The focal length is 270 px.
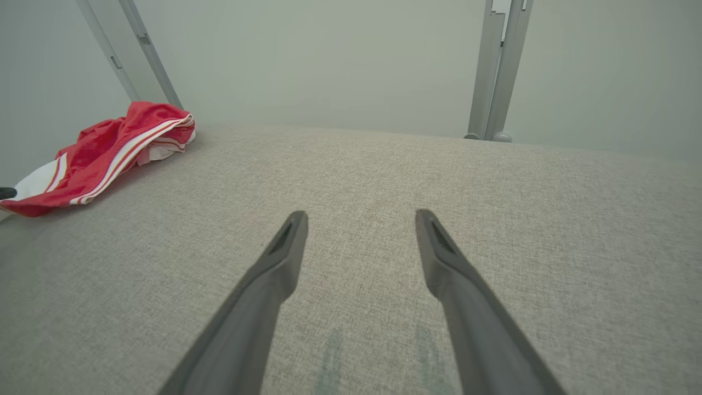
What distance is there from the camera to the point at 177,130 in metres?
0.340

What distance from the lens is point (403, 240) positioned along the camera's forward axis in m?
0.195

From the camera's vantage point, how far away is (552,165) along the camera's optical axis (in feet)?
0.821

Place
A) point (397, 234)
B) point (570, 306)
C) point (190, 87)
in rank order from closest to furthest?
1. point (570, 306)
2. point (397, 234)
3. point (190, 87)

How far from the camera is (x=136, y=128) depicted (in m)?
0.317

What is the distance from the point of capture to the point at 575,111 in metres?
0.501

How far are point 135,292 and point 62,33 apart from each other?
2.730 ft

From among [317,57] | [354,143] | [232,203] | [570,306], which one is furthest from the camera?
[317,57]

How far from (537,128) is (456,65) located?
21.0 centimetres

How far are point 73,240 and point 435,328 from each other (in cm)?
32.4

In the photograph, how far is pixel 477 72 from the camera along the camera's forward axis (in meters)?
0.523

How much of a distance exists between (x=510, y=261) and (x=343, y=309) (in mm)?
110

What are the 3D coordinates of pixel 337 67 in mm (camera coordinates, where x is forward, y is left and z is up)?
(612, 28, 294)

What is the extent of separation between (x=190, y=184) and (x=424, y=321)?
0.270m

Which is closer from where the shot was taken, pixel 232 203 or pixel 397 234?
pixel 397 234

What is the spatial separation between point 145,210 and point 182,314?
0.147 meters

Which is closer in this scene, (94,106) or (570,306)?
(570,306)

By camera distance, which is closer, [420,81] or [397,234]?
[397,234]

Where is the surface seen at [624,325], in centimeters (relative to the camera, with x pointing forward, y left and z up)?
(13.3, -14.3, -6.7)

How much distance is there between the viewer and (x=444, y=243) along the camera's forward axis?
93 millimetres

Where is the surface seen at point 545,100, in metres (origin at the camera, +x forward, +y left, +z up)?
(0.509, -0.378, 0.186)

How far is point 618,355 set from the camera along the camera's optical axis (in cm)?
12.3

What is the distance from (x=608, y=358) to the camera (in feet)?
0.403
